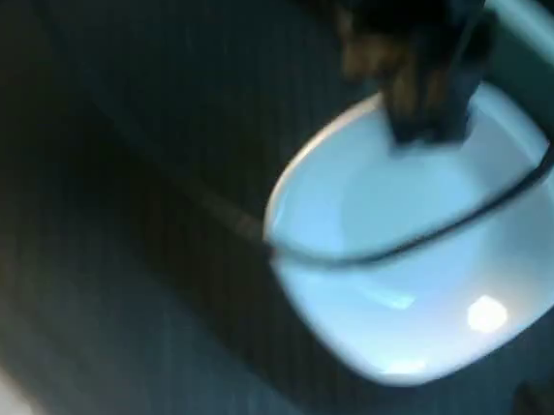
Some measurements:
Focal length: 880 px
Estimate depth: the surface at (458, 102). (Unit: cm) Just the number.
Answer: 34.9
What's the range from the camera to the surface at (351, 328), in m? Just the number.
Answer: 0.430
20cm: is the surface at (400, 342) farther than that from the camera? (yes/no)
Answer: Yes.
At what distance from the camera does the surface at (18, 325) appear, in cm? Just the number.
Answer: 42.7
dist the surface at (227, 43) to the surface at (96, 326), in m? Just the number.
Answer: 0.187
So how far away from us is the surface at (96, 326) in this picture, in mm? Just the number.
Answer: 433
